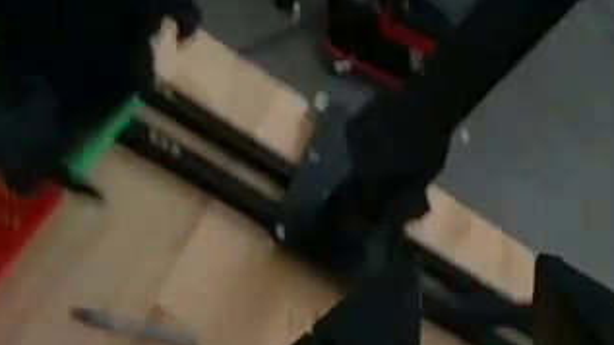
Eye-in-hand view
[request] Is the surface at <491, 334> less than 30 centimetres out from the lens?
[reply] No
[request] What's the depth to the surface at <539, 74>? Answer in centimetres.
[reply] 315.6 centimetres
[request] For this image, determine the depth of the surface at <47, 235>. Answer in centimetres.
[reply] 49.0 centimetres
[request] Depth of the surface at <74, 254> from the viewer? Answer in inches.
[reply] 19.3 inches
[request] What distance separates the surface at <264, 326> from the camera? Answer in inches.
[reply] 20.8 inches
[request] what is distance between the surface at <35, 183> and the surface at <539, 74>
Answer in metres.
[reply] 3.178 metres
